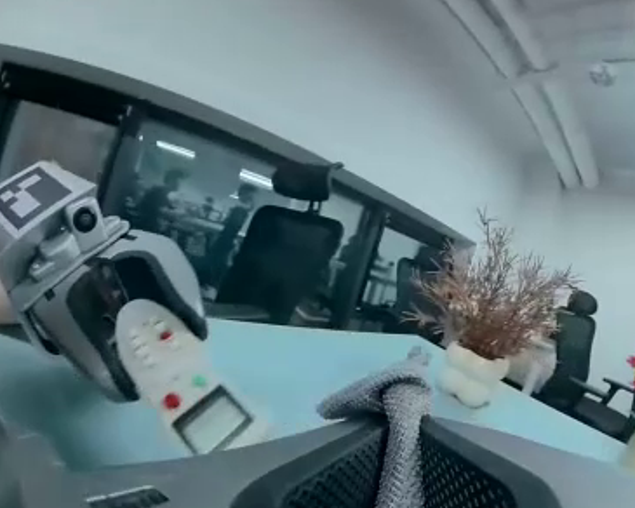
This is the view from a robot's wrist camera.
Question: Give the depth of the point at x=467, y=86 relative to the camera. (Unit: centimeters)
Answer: Roughly 209.4 cm.

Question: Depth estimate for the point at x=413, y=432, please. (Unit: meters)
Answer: Roughly 0.082 m.

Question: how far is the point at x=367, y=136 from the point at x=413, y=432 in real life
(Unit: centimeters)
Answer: Roughly 201.4 cm.

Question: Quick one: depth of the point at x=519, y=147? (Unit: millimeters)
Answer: Roughly 2646 mm.

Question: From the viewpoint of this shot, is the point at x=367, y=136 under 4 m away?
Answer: Yes.

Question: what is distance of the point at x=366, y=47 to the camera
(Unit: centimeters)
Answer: Roughly 167.9 cm.

